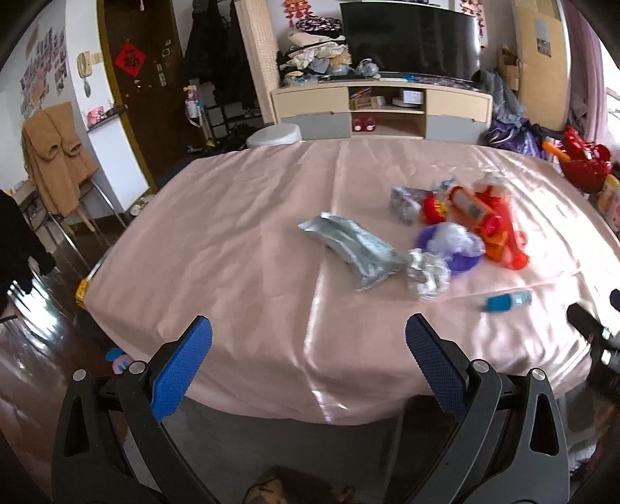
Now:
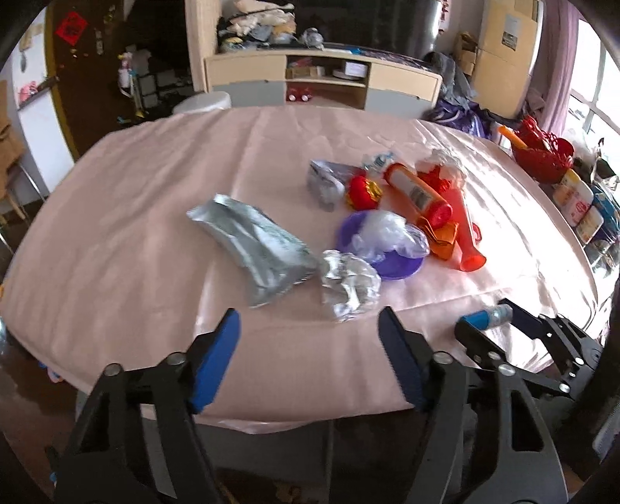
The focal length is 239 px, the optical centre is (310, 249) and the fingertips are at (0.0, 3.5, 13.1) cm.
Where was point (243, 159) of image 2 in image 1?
[335, 185]
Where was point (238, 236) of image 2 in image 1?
[344, 241]
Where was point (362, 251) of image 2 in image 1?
[435, 253]
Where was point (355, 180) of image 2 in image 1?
[427, 201]
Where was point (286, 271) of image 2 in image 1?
[382, 265]
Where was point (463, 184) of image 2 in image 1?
[510, 200]
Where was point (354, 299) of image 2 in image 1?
[432, 282]
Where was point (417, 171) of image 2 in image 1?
[474, 192]
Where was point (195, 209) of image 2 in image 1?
[304, 223]
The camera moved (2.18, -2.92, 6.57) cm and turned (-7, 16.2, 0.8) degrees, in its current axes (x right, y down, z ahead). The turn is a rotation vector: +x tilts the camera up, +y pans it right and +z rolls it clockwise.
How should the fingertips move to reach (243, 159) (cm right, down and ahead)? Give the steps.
Match in image 1: (335, 185)
Lens distortion: too large to triangulate
Depth by eye ≈ 28.5 cm
Right of the camera ≈ -8.7 cm
Down from the camera ≈ -11.6 cm
From the fingertips = (right, down, depth) − fingertips = (-8.7, -11.6, 28.5) − (0.0, 3.5, 13.1) = (-8.7, -15.1, 15.4) cm
Between the fingers? no
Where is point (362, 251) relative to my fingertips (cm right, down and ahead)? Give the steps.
Match in image 1: (435, 253)
Lens distortion: noticeable, but triangulation still works here
With the camera's turn undone = (435, 253) rotated by (7, -16.2, -0.8) degrees = (358, 223)
Disparity in y = 223 − 251 = -28 px
Pixels from centre = 223 − 249 = -26 px
Depth = (focal length × move down − pixels from centre × move ahead) / disparity = (239 × (-2.92) − (-26) × 6.57) / (-28) = (-697.88 − (-170.82)) / (-28) = -527.06 / (-28) = 18.8 cm
Right of the camera = (x − centre x) × depth / focal length = (362 − 310) × 18.8 / 239 = 4.1 cm
Down from the camera = (y − centre y) × depth / focal length = (251 − 249) × 18.8 / 239 = 0.2 cm
From the fingertips = (right, down, depth) − fingertips = (4.1, 0.2, 18.8) − (0.0, 3.5, 13.1) = (4.1, -3.3, 5.7) cm
Between the fingers? no
